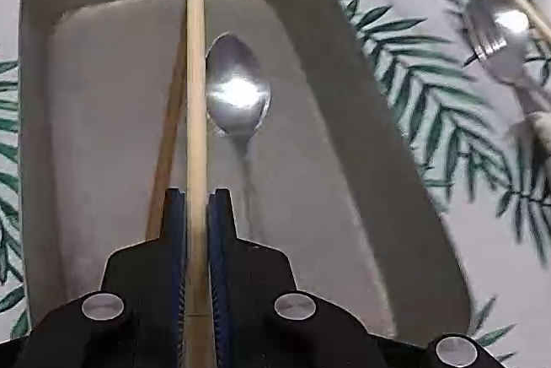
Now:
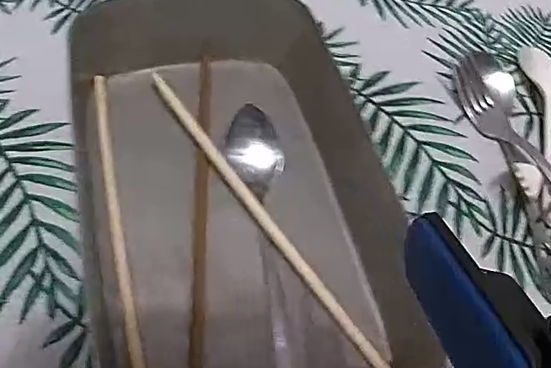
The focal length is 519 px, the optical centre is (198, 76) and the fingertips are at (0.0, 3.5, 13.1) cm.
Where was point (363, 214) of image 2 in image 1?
[362, 163]
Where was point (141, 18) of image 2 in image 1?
out of view
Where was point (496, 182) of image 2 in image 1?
[512, 132]
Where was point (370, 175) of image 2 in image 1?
[371, 116]
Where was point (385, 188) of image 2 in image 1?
[391, 133]
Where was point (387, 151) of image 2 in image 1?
[390, 93]
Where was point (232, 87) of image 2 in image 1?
[212, 18]
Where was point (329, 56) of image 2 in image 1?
out of view
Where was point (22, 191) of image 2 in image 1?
out of view
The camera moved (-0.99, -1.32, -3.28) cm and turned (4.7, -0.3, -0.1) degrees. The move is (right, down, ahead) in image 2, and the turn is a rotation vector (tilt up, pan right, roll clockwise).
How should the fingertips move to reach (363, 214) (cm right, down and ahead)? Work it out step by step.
In image 1: (362, 163)
Lens distortion: too large to triangulate
Depth by eye ≈ 22.3 cm
Right of the camera ≈ 7.5 cm
Down from the camera ≈ 6.3 cm
Offset = (right, down, depth) - fingertips = (7.5, 6.3, 22.3) - (0.0, 3.5, 13.1) = (7.5, 2.8, 9.2) cm
Is that point where the fingertips would close? no
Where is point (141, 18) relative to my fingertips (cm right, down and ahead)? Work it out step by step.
In image 1: out of view, so can't triangulate
Depth by eye ≈ 27.2 cm
Right of the camera = (x - centre x) × depth / focal length = (141 - 198) × 27.2 / 519 = -3.0 cm
Down from the camera = (y - centre y) × depth / focal length = (18 - 76) × 27.2 / 519 = -3.0 cm
Offset = (right, down, depth) - fingertips = (-3.0, -3.0, 27.2) - (0.0, 3.5, 13.1) = (-3.0, -6.5, 14.1) cm
Is that point where the fingertips would close? no
